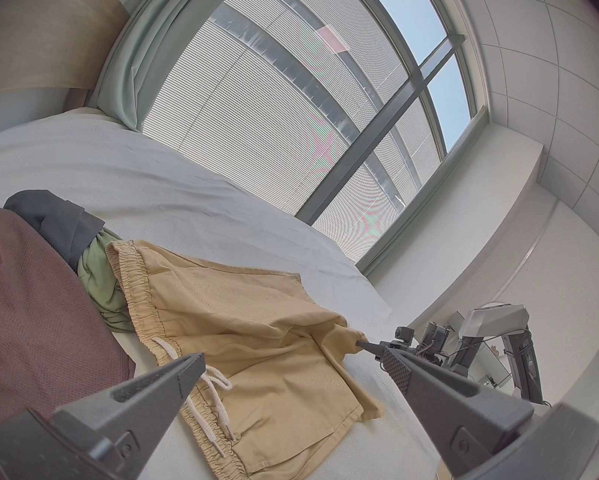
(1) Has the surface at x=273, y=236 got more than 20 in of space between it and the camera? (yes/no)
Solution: yes
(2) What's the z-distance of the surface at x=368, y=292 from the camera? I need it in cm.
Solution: 107.0 cm
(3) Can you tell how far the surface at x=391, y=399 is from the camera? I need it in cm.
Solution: 35.5 cm
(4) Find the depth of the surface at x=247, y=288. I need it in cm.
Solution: 34.9 cm
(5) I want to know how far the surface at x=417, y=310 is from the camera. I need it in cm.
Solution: 173.9 cm
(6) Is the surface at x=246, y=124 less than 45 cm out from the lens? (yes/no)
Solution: no
